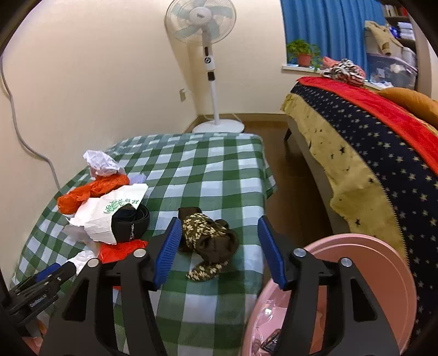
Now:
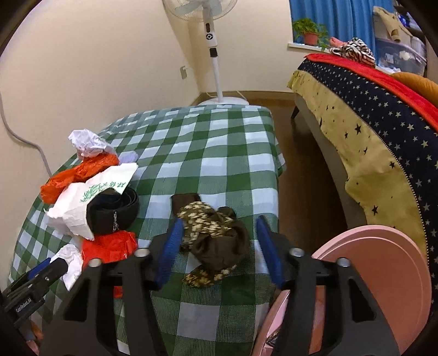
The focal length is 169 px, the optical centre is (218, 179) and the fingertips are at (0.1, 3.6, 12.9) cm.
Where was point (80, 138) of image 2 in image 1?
[95, 159]
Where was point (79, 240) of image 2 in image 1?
[96, 246]
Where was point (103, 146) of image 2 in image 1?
[117, 168]
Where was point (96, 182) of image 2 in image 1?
[112, 198]
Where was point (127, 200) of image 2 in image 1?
[141, 215]
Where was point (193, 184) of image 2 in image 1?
[194, 202]
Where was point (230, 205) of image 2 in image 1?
[225, 218]
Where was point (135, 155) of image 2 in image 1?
[143, 177]
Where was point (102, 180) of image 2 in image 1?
[117, 196]
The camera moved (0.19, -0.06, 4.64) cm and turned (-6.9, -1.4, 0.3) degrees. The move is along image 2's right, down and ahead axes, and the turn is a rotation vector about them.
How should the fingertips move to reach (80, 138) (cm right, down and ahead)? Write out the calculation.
In image 1: (95, 159)
Lens distortion: too large to triangulate
Depth by eye ≈ 18.6 cm
Right of the camera ≈ -21.1 cm
Down from the camera ≈ -6.3 cm
From the fingertips = (right, down, depth) − fingertips = (-21.1, -6.3, 18.6) − (0.1, 3.6, 12.9) = (-21.2, -9.9, 5.7) cm
Would closing now pinch that exact spot? no
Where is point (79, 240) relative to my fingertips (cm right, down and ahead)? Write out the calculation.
In image 1: (96, 246)
Lens distortion: too large to triangulate
Depth by eye ≈ 14.0 cm
Right of the camera ≈ -16.6 cm
Down from the camera ≈ 7.3 cm
From the fingertips = (right, down, depth) − fingertips = (-16.6, 7.3, 14.0) − (0.1, 3.6, 12.9) = (-16.7, 3.7, 1.1) cm
Would closing now pinch that exact spot? no
